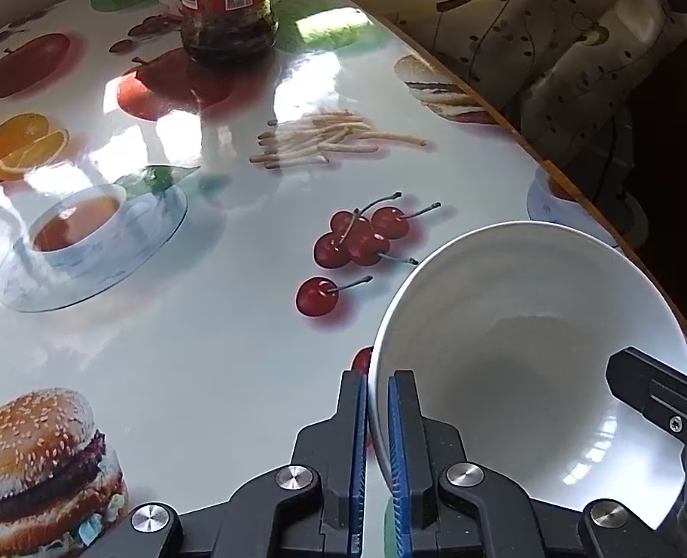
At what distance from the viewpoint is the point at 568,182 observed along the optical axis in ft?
0.79

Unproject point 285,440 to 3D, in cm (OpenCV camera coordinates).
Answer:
(-2.2, 6.1, 16.6)

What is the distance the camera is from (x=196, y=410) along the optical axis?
168mm

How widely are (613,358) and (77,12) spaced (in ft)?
1.53

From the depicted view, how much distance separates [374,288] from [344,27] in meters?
0.21

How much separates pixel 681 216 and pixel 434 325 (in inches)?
32.62

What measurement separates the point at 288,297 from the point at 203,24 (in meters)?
0.18

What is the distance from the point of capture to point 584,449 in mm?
147

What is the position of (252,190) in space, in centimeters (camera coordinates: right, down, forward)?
(-4.5, -4.4, 22.2)

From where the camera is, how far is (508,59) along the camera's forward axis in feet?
1.28

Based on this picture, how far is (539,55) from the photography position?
391mm

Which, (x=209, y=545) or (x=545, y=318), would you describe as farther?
(x=545, y=318)

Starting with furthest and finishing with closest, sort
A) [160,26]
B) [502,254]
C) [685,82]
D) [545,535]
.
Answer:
[685,82] → [160,26] → [502,254] → [545,535]

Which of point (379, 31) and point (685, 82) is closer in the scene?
point (379, 31)

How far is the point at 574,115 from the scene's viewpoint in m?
0.41

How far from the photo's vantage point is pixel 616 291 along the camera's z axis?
142 mm

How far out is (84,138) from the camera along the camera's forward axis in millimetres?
236

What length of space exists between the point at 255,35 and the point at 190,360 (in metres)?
0.20

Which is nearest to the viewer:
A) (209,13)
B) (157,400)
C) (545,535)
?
(545,535)

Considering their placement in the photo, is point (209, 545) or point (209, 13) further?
point (209, 13)

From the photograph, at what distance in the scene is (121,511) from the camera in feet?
0.48

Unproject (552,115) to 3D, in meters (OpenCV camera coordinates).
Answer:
(0.209, -0.165, 0.411)

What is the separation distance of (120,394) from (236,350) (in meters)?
0.05
